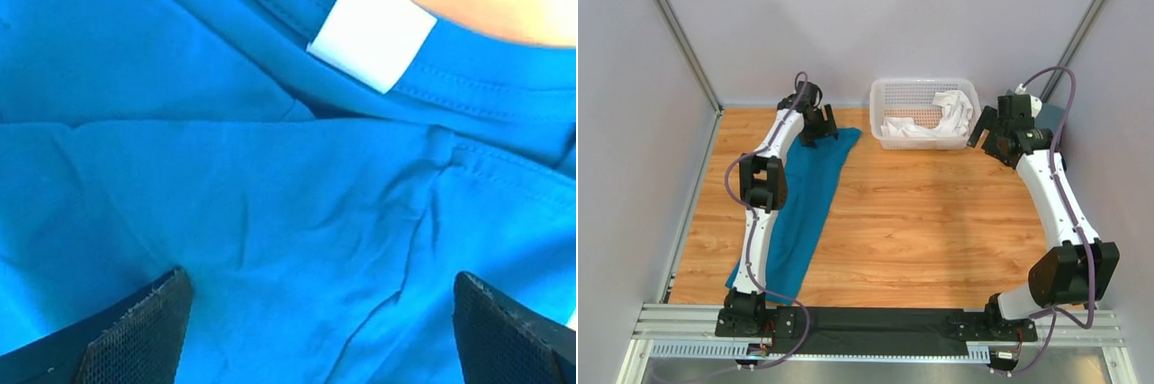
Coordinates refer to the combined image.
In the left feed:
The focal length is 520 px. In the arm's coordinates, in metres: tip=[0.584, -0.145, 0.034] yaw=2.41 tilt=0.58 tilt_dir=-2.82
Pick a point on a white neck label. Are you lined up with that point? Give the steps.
White neck label: pixel (373, 27)
Going straight down, the gripper lands at: (309, 266)
Offset right in the picture ≈ 0.017 m
Offset up in the picture ≈ 0.069 m
Picture right, in the arm's axes = (cos(yaw), sin(yaw)) = (cos(2.41), sin(2.41)) = (-0.744, 0.668)
Picture up, in the arm's axes = (-sin(yaw), cos(yaw)) = (-0.668, -0.744)
Move = offset right × picture right + offset up × picture up = 0.017 × (-0.744, 0.668) + 0.069 × (-0.668, -0.744) = (-0.059, -0.040) m
Target = tip + move = (0.584, -0.145) + (-0.059, -0.040) = (0.525, -0.185) m
Distance to move = √((-0.059)² + (-0.040)²) = 0.071 m
Lined up (within 0.02 m)? 0.071 ≥ 0.02, so no
